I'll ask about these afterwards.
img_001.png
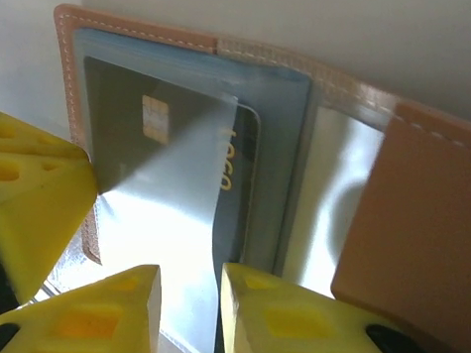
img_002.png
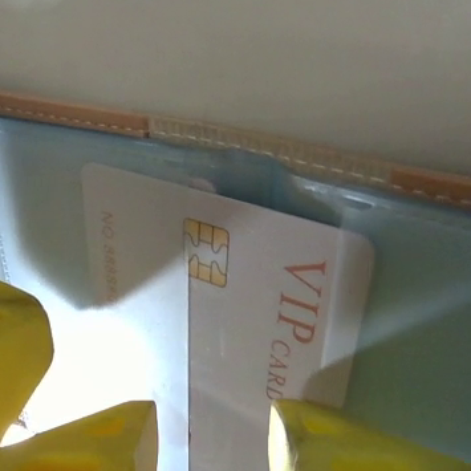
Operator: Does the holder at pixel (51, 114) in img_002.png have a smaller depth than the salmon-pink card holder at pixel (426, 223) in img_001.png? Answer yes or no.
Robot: No.
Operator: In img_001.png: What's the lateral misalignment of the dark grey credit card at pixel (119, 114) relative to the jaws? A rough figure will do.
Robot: Left by 0.02 m.
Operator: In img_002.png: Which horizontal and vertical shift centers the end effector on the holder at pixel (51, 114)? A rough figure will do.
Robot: Left by 0.03 m, then up by 0.05 m.
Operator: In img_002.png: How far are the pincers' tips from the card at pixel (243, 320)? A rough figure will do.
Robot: 0.02 m.
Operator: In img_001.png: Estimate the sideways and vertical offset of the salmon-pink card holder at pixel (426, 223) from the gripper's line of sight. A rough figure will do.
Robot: Right by 0.04 m, then up by 0.03 m.
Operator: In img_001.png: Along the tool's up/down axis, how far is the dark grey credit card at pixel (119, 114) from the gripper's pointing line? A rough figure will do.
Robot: Up by 0.03 m.
